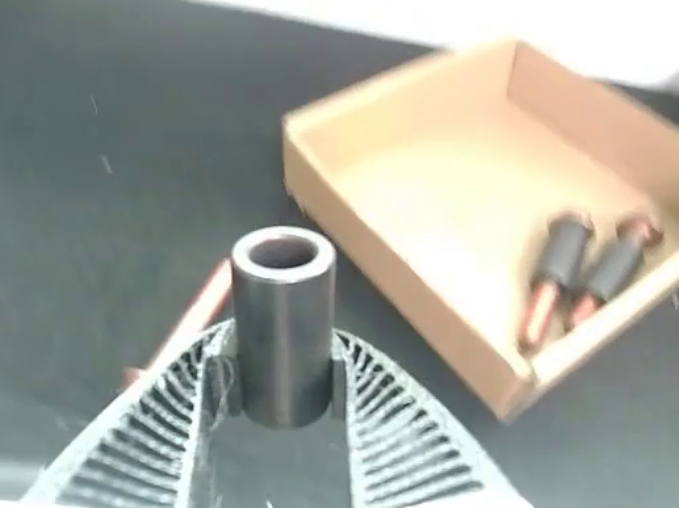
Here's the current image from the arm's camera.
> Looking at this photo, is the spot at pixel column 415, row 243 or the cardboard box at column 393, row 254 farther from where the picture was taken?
the spot at pixel column 415, row 243
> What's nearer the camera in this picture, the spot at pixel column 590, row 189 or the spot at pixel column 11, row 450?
the spot at pixel column 11, row 450
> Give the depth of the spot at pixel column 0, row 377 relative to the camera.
10.0 inches
